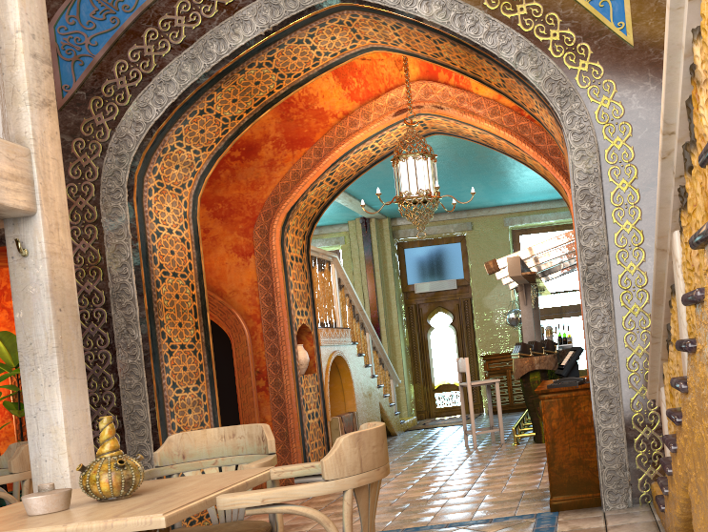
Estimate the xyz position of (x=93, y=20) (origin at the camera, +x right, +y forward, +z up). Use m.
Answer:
(-2.04, 7.73, 1.96)

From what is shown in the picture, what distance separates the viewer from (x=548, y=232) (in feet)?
57.3

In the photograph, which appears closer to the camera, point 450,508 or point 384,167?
point 450,508

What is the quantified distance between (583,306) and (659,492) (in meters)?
1.64

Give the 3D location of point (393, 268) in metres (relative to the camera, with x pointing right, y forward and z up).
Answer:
(0.81, 17.86, -0.05)

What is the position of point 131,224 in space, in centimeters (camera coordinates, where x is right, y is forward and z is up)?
(-175, 751, 31)

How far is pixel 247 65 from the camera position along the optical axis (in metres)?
7.59

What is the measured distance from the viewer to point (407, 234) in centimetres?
1812

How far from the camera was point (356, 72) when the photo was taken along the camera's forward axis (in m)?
10.2

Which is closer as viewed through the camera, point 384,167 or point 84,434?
point 84,434

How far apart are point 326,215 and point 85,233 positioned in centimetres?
996

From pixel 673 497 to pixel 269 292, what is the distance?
22.4 ft

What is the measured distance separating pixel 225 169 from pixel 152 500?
7752 millimetres

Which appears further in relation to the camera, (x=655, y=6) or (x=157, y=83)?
(x=157, y=83)

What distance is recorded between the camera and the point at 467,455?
35.8 ft

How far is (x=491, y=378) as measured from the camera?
16.9 metres

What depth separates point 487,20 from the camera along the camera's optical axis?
22.3 ft

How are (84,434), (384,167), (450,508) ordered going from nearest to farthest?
(84,434), (450,508), (384,167)

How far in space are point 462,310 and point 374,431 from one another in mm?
14650

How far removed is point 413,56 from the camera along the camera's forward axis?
8158 millimetres

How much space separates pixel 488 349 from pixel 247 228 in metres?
8.19

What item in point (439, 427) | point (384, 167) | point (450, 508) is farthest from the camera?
point (439, 427)

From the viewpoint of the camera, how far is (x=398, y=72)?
33.2ft
